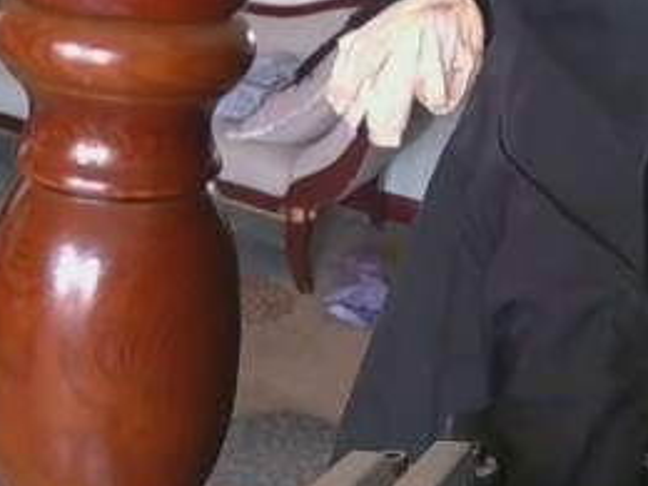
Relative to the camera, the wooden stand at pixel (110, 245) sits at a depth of 0.30 metres.
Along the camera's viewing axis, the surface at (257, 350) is 2.68 metres out.
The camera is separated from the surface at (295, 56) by 3.36 metres.
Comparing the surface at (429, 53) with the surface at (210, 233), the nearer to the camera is the surface at (210, 233).
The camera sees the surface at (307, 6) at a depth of 3.51 metres.
